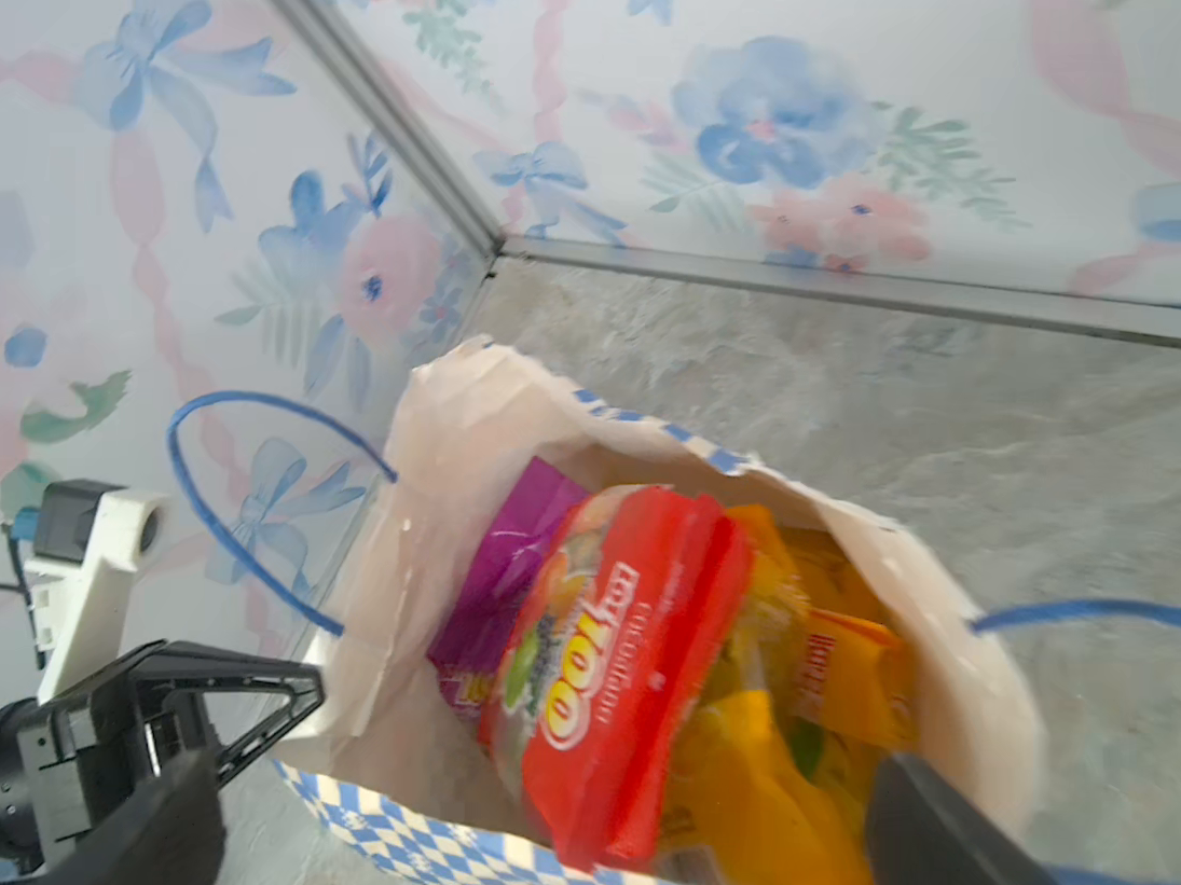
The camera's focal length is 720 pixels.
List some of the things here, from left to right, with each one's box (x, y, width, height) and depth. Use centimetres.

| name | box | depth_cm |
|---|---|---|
| purple snack bag | [426, 458, 165, 265] | 43.1 |
| red snack bag | [480, 487, 271, 382] | 28.4 |
| yellow snack bag | [702, 507, 108, 193] | 32.9 |
| yellow snack bag | [786, 608, 130, 142] | 34.9 |
| yellow snack bag | [788, 721, 95, 122] | 34.9 |

